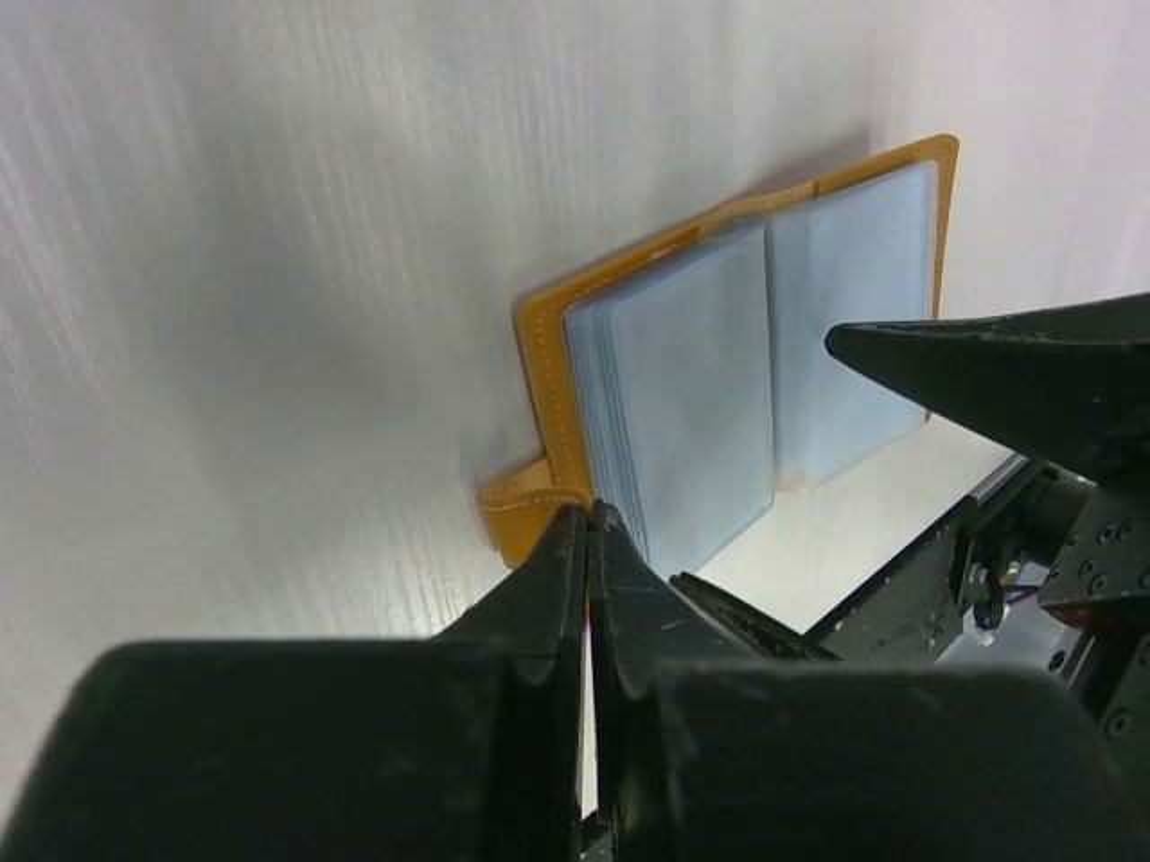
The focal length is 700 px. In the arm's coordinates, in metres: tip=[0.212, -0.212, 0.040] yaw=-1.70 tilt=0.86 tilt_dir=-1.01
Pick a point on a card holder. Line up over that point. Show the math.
Card holder: pixel (872, 219)
Going straight down, the gripper lands at: (512, 481)
Error right in the picture ≈ 0.118 m
Error up in the picture ≈ 0.055 m
Picture right, in the arm's axes = (cos(yaw), sin(yaw)) = (cos(-1.70), sin(-1.70)) = (-0.129, -0.992)
Picture up, in the arm's axes = (-sin(yaw), cos(yaw)) = (0.992, -0.129)
Move = error right × picture right + error up × picture up = 0.118 × (-0.129, -0.992) + 0.055 × (0.992, -0.129) = (0.039, -0.124) m
Target = tip + move = (0.212, -0.212) + (0.039, -0.124) = (0.251, -0.336) m
Distance to move = √(0.039² + (-0.124)²) = 0.130 m
Lined up before the move (within 0.02 m)? 0.130 ≥ 0.02, so no
